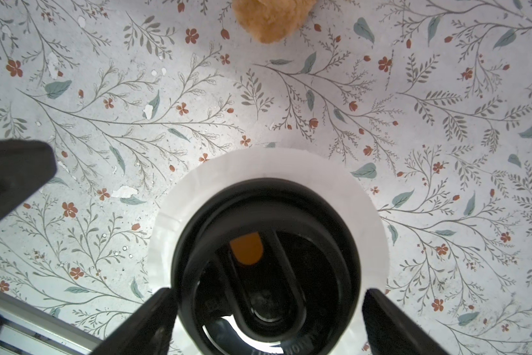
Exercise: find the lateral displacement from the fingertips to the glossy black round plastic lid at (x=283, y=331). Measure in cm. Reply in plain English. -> Roughly 0.6 centimetres to the right for the glossy black round plastic lid at (x=283, y=331).
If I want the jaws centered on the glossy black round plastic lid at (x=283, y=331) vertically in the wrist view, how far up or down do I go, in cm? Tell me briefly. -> A correction of 1.7 centimetres down.
